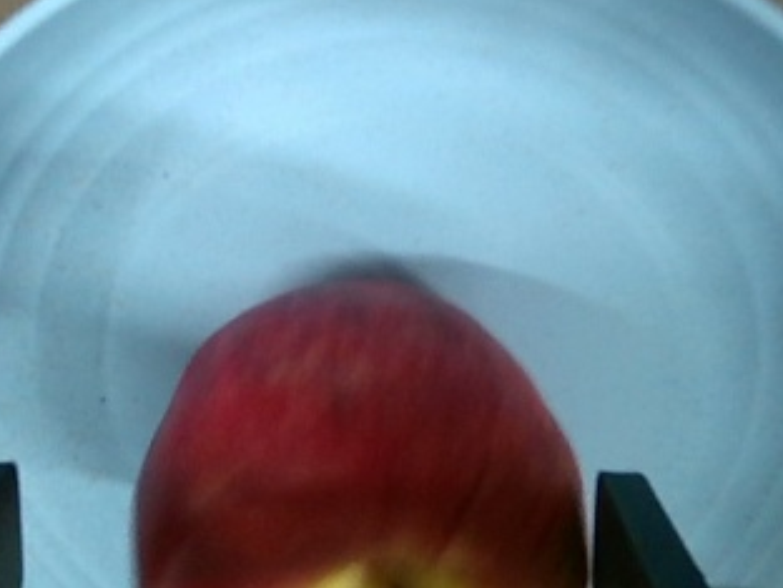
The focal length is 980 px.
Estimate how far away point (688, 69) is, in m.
0.16
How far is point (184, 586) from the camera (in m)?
0.13
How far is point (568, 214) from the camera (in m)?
0.17
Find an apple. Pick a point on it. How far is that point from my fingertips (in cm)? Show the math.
Where the fingertips would meet: at (308, 527), depth ≈ 16.4 cm
Apple: at (357, 523), depth ≈ 13.1 cm
Ahead = object depth − fingertip depth = 13.1 − 16.4 = -3.3 cm
Right of the fingertips ≈ 0.9 cm
Down from the fingertips ≈ -1.3 cm
Straight-line distance = √(ahead² + right² + down²) = √((-3.3)² + 0.9² + (-1.3)²) = 3.7 cm
